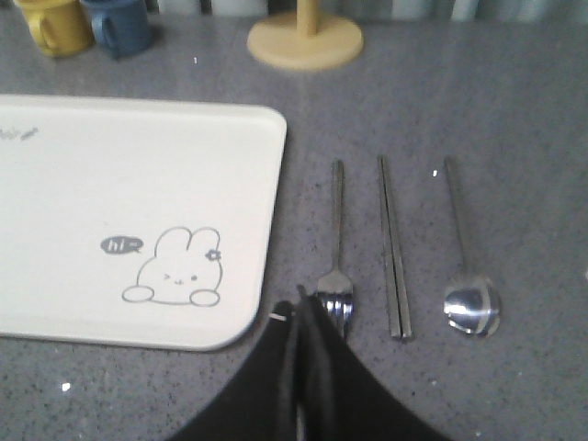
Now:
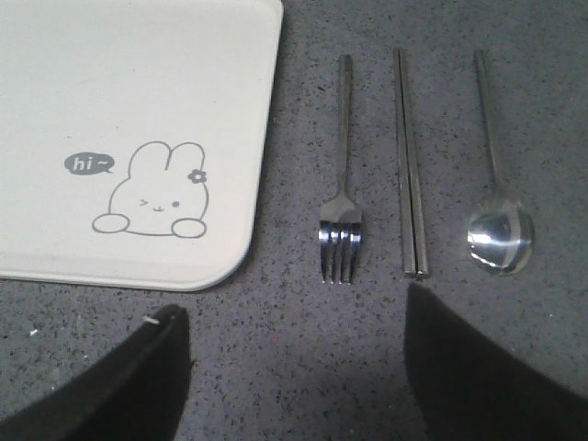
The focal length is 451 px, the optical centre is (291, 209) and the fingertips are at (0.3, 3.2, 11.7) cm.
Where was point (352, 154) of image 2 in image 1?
[344, 237]
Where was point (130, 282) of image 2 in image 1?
[153, 343]
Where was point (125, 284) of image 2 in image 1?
[148, 344]
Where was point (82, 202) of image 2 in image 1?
[114, 276]
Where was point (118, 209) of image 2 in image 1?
[145, 282]
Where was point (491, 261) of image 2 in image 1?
[466, 327]
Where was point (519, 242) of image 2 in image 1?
[489, 311]
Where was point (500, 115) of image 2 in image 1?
[468, 207]
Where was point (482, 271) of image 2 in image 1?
[459, 335]
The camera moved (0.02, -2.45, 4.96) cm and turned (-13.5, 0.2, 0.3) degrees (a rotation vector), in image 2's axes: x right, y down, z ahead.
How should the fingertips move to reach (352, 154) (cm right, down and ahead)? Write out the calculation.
Match in image 1: (344, 237)
Lens distortion: small
With the camera's turn undone = (344, 237) rotated by (13.5, -0.2, -0.3) degrees = (343, 130)
Shift in y = 130 − 154 = -24 px
Pixels from centre = 130 − 209 = -79 px
Depth = (focal length × move down − pixels from centre × move ahead) / shift = (451 × (-2.45) − (-79) × 4.96) / (-24) = (-1104.95 − (-391.84)) / (-24) = -713.11 / (-24) = 29.7 cm
Right of the camera = (x − centre x) × depth / focal length = (352 − 291) × 29.7 / 451 = 4.0 cm
Down from the camera = (y − centre y) × depth / focal length = (154 − 209) × 29.7 / 451 = -3.6 cm
Offset = (right, down, depth) − fingertips = (4.0, -3.6, 29.7) − (0.3, 3.2, 11.7) = (3.7, -6.8, 18.0) cm
Between the fingers? no
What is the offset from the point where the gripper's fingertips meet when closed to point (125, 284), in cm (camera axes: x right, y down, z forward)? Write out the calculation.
Match in image 1: (148, 344)
Lens distortion: small
With the camera's turn undone = (148, 344) rotated by (13.5, -0.2, -0.3) degrees = (153, 235)
Shift in y = 235 − 284 = -49 px
Pixels from centre = 235 − 209 = 26 px
Depth = (focal length × move down − pixels from centre × move ahead) / shift = (451 × (-2.45) − 26 × 4.96) / (-49) = (-1104.95 − 128.96) / (-49) = -1233.91 / (-49) = 25.2 cm
Right of the camera = (x − centre x) × depth / focal length = (125 − 291) × 25.2 / 451 = -9.3 cm
Down from the camera = (y − centre y) × depth / focal length = (284 − 209) × 25.2 / 451 = 4.2 cm
Offset = (right, down, depth) − fingertips = (-9.3, 4.2, 25.2) − (0.3, 3.2, 11.7) = (-9.6, 1.0, 13.5) cm
Between the fingers? no
